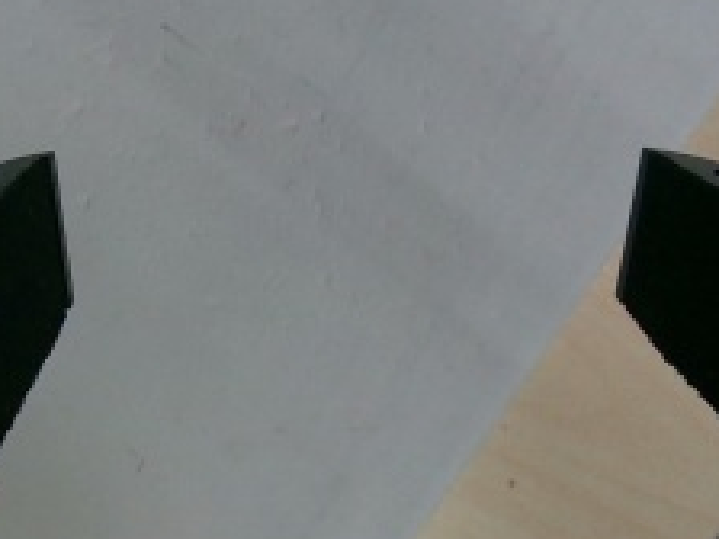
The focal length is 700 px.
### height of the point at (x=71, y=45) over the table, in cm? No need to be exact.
About 0 cm

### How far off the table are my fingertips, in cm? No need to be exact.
About 14 cm

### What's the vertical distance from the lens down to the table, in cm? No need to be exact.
About 26 cm

